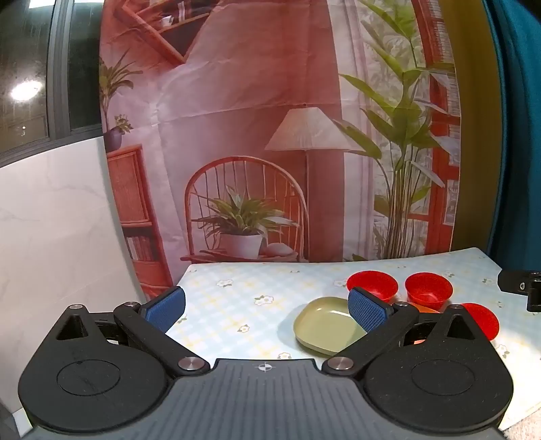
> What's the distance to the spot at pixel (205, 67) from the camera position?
The camera is 59.8 centimeters from the spot at pixel (205, 67).
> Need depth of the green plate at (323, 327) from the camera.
Looks like 44.8 centimeters.
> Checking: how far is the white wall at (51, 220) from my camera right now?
It's 72.3 centimeters away.
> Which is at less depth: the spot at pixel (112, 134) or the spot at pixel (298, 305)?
Pretty sure it's the spot at pixel (298, 305).
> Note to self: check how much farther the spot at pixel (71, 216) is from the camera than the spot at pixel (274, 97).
The spot at pixel (71, 216) is farther by 19.4 centimeters.
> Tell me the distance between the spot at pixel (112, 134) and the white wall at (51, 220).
Approximately 42.1 centimeters.
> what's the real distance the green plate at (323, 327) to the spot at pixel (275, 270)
Best guess: 25.4 centimeters.
